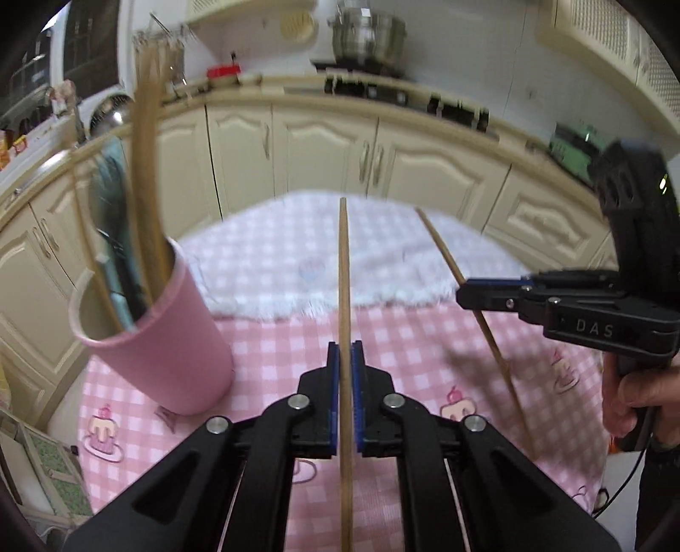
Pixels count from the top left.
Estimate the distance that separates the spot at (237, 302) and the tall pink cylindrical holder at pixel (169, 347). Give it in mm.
~122 mm.

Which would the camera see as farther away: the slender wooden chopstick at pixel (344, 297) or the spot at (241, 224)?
The spot at (241, 224).

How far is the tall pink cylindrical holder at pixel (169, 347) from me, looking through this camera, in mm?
~107 mm.

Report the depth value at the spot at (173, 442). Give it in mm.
~137 mm.

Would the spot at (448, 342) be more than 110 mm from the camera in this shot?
Yes.

